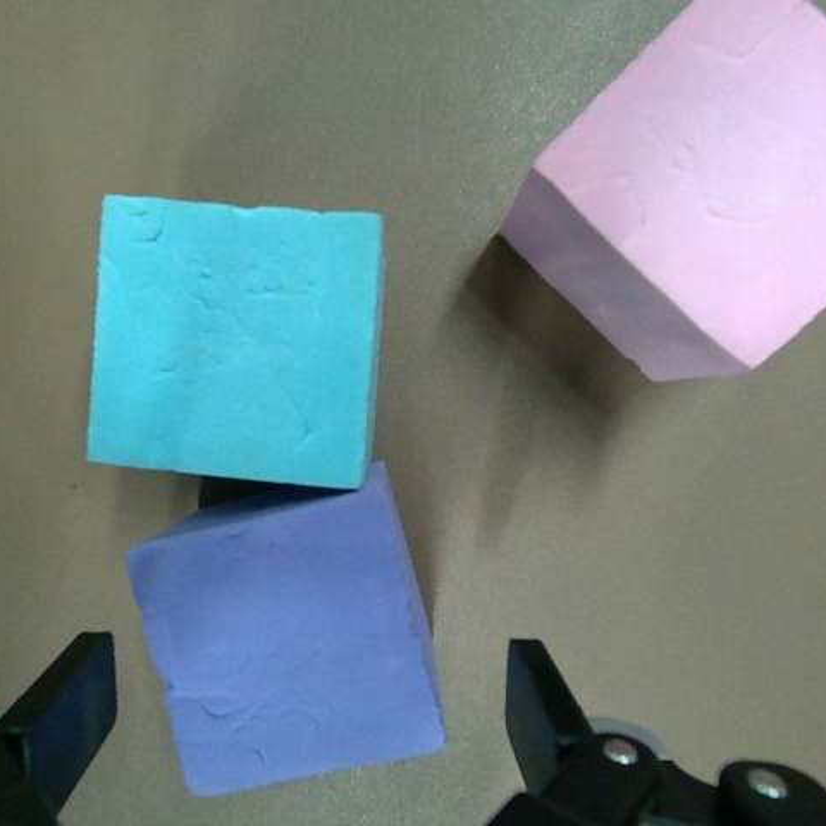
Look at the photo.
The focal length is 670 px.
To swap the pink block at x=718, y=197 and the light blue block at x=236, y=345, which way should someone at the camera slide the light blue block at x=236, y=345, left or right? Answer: right
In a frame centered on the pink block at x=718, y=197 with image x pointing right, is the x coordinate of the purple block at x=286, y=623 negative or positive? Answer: negative
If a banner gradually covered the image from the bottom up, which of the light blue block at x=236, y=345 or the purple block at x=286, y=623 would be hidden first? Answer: the purple block
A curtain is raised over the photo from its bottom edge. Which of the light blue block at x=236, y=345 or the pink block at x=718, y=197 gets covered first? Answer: the light blue block
